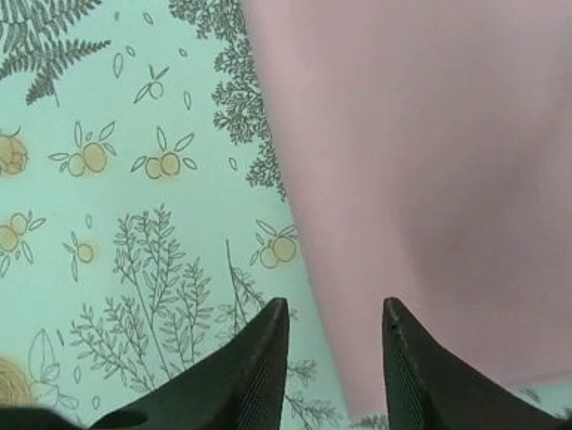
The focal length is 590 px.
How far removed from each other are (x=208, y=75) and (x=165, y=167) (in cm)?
4.3

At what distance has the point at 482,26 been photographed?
8.27 inches

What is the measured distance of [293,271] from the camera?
9.44 inches

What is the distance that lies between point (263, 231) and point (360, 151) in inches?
2.03

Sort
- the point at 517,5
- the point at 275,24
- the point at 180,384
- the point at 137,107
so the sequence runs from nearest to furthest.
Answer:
the point at 180,384 → the point at 517,5 → the point at 275,24 → the point at 137,107

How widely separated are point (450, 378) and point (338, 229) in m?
0.143

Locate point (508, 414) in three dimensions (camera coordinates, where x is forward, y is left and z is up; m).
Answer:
(0.074, -0.030, -0.027)

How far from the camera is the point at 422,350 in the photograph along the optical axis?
10.5 centimetres

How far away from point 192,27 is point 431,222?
12.5cm

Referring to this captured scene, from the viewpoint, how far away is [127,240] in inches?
10.32

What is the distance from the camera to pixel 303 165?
0.767 feet

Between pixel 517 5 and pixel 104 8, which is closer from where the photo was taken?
pixel 517 5

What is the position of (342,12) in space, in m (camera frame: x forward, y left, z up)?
(0.226, -0.022, 0.078)

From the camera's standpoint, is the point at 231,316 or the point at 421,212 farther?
the point at 231,316

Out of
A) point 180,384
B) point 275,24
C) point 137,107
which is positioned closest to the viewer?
point 180,384

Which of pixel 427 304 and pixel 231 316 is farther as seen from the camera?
pixel 231 316

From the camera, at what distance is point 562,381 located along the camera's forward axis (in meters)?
0.207

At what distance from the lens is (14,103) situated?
0.275 m

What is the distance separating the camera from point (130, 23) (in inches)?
10.00

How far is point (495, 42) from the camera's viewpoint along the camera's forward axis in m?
0.209

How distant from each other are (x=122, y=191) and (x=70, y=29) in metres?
0.073

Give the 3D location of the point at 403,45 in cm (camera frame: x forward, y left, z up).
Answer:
(21.9, -4.4, 6.4)
